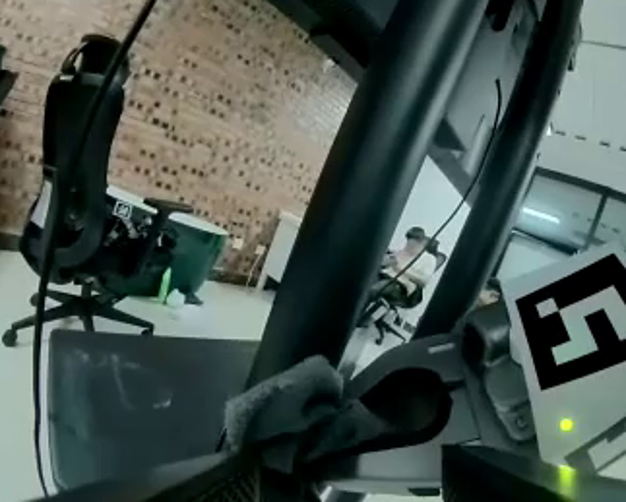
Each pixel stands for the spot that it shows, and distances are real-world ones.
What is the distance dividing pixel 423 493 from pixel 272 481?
0.240 feet

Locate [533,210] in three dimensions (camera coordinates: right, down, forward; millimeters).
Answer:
(2828, -647, 3223)

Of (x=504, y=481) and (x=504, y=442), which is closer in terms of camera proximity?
(x=504, y=481)

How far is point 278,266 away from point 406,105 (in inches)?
110.33

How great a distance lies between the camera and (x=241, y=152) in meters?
2.540

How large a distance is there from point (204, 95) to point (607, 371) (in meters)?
2.673

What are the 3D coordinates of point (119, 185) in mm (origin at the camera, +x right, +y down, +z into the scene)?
(-1444, -531, 2059)

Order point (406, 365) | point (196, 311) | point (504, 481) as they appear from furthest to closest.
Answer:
point (196, 311), point (406, 365), point (504, 481)

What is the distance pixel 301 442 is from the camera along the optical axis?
0.124 metres

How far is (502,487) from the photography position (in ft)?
0.145

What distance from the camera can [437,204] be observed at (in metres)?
3.814

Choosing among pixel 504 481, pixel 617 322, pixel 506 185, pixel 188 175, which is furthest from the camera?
pixel 188 175

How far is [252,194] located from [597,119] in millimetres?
3503

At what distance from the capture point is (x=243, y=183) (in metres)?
2.638

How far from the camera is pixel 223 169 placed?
8.212 ft

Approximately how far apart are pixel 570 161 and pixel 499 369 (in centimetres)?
422.6

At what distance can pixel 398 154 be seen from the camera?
0.166 metres

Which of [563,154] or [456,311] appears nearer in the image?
[456,311]

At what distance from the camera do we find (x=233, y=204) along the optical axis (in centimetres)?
264.6

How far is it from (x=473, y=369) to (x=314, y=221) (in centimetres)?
12.0

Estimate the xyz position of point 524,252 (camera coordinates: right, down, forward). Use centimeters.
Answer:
(264.2, -7.1, 315.4)

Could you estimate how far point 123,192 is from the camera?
199.4cm

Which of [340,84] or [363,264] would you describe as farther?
[340,84]
